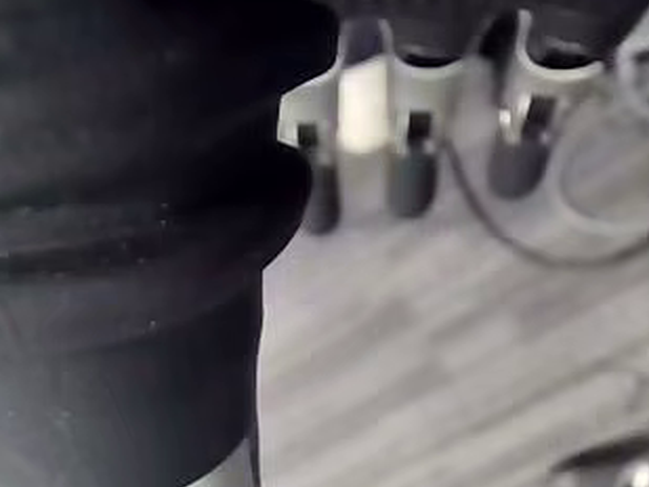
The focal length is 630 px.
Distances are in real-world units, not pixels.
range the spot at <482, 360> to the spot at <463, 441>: 8 cm
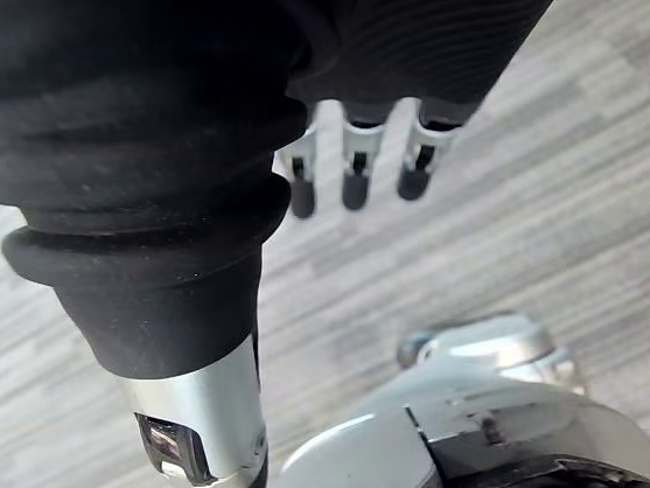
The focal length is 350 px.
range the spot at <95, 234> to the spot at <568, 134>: 60 cm
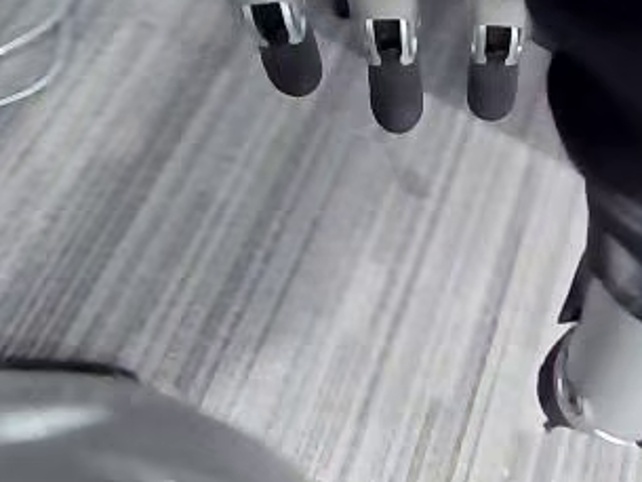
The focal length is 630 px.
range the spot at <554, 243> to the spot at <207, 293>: 35 cm
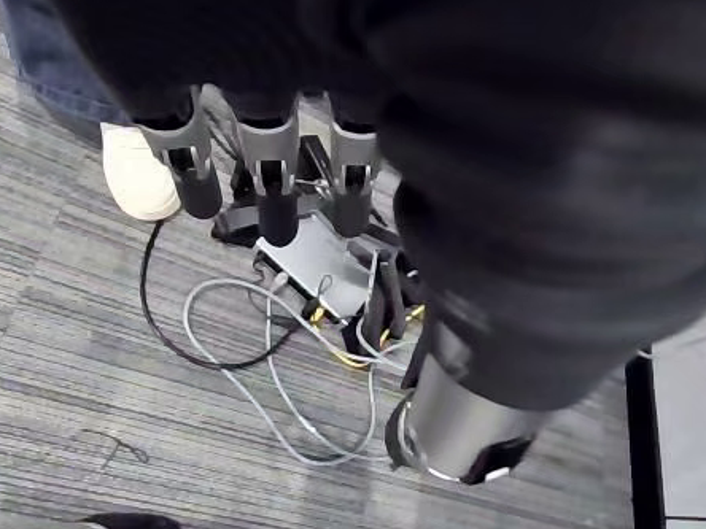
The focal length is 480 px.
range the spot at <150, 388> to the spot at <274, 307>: 19 cm
